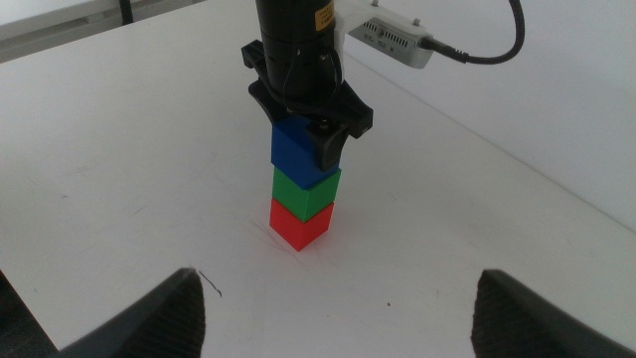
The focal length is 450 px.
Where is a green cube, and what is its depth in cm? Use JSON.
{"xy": [303, 202], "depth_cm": 45.1}
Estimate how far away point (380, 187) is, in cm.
59.5
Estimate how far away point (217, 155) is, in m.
0.593
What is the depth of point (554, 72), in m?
0.581
